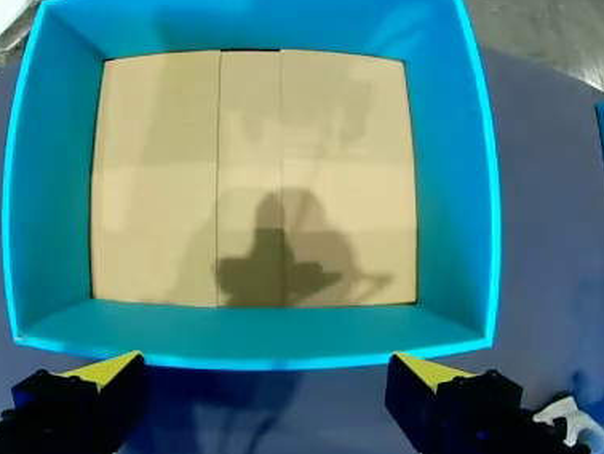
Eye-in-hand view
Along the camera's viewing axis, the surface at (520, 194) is 37.6 centimetres out.
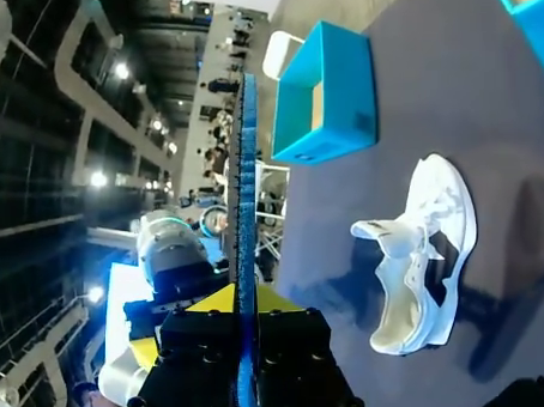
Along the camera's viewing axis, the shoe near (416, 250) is 27.1 centimetres out.
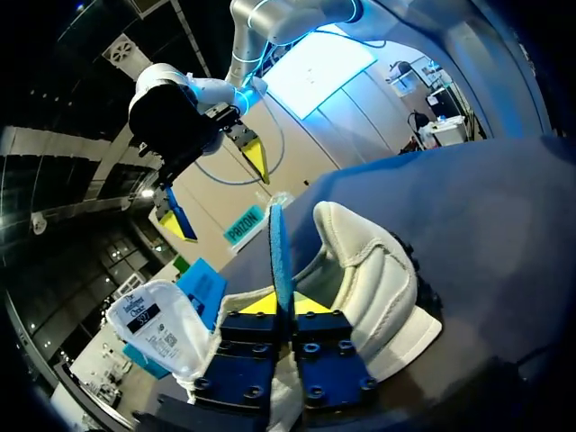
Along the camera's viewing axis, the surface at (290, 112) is 190.6 centimetres out.
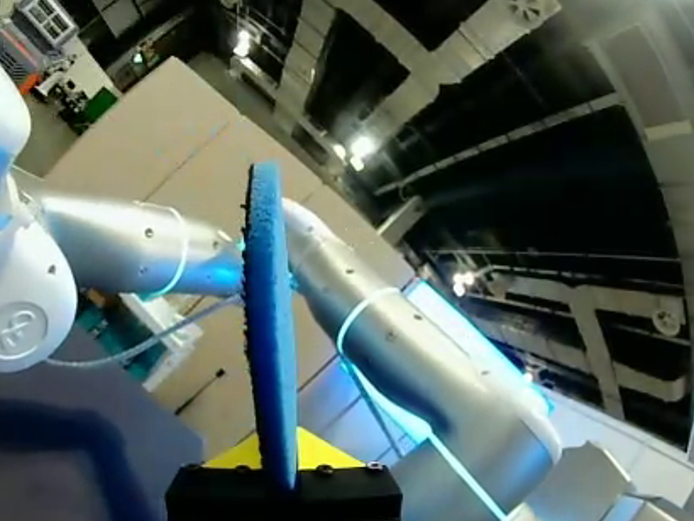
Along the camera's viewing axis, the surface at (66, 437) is 42.0 centimetres out.
